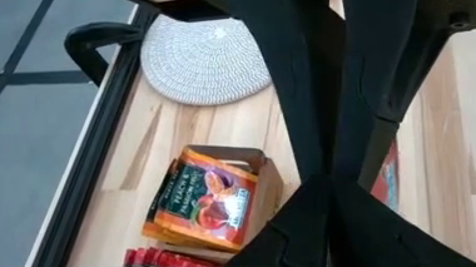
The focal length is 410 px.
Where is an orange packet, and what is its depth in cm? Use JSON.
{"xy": [198, 212], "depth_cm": 31.0}
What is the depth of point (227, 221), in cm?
31.6
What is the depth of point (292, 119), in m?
0.117
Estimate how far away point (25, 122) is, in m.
1.702
